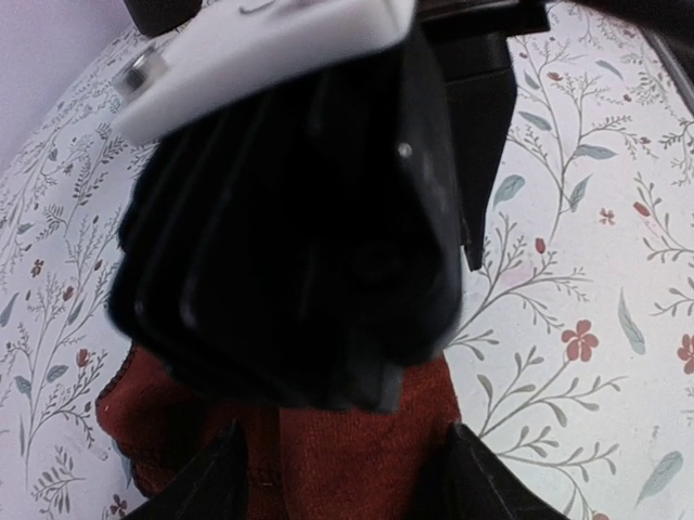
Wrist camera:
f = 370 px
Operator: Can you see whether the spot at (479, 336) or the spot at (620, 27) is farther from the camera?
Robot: the spot at (620, 27)
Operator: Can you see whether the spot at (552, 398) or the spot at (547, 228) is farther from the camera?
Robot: the spot at (547, 228)
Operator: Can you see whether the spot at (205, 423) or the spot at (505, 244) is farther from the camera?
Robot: the spot at (505, 244)
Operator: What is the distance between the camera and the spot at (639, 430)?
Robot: 107 millimeters
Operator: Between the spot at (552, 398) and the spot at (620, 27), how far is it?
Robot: 348 millimeters
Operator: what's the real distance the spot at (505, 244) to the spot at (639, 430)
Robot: 105 millimeters
